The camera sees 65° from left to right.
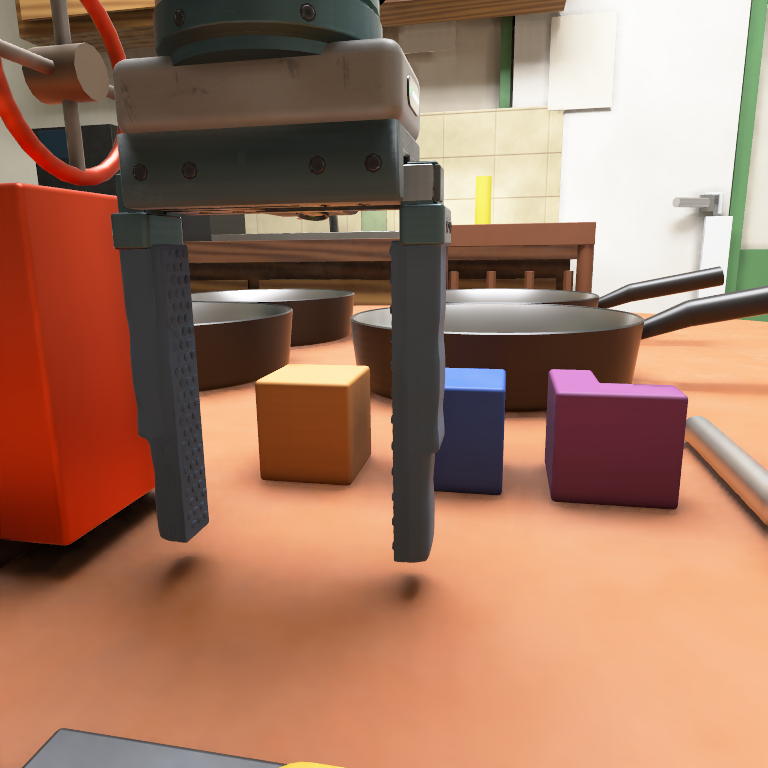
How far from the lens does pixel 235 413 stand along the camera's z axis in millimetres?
419

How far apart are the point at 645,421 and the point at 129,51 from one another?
3.06m

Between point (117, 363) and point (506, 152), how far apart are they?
2.36 m

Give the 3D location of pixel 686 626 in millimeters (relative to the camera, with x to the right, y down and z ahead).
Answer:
(89, 71, 176)

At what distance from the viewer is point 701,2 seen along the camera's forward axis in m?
2.12

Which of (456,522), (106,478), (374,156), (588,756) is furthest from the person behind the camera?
(456,522)

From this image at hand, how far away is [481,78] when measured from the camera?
7.815ft

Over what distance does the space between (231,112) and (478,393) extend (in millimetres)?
152

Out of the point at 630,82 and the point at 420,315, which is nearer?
the point at 420,315

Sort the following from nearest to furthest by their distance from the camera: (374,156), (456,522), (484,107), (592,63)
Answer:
1. (374,156)
2. (456,522)
3. (592,63)
4. (484,107)

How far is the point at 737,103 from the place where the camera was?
7.083 ft

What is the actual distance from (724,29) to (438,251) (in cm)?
258.2

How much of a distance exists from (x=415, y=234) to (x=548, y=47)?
97.45 inches

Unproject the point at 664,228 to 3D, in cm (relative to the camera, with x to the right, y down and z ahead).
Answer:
(106.7, -59.1, 229.2)

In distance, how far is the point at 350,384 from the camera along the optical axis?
10.96 inches

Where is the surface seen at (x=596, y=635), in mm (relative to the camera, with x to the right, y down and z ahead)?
(61, 72, 173)

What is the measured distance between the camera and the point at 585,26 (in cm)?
219.0

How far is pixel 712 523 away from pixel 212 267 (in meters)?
2.04

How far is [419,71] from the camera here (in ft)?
7.94

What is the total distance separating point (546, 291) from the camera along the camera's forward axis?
81.2cm

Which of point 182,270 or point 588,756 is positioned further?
point 182,270

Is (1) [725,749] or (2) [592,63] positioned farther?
(2) [592,63]

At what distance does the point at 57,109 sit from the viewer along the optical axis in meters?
2.76
